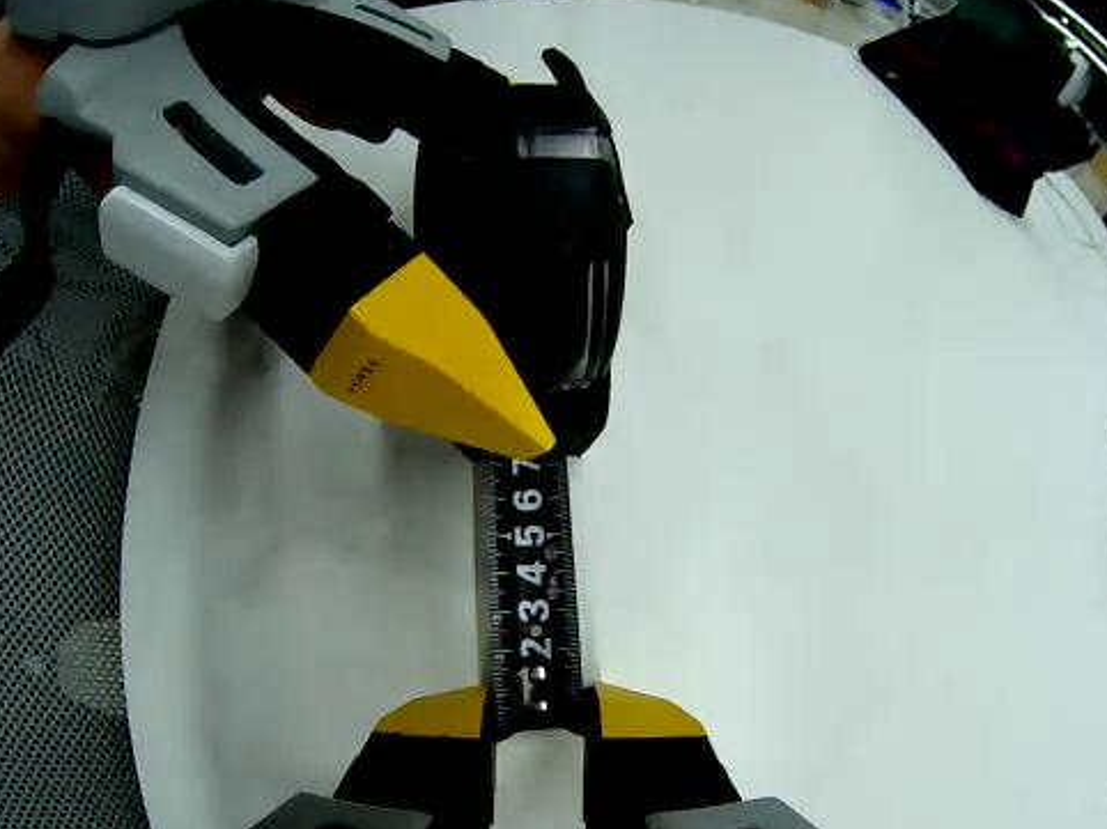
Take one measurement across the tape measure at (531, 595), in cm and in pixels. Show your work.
Physical size ≈ 2.2 cm
Endpoints: (484, 598), (574, 594)
Size in the image = √((574 - 484)² + (598 - 594)²) = 90 px
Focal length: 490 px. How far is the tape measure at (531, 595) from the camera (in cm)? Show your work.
Depth = focal length · physical size / size in the image = 490 · 2.2 / 90 = 12.0 cm
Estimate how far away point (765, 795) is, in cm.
11.3
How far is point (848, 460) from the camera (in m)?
0.151
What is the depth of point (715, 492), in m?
0.147
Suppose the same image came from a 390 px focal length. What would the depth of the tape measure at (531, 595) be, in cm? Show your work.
Depth = focal length · physical size / size in the image = 390 · 2.2 / 90 = 9.5 cm
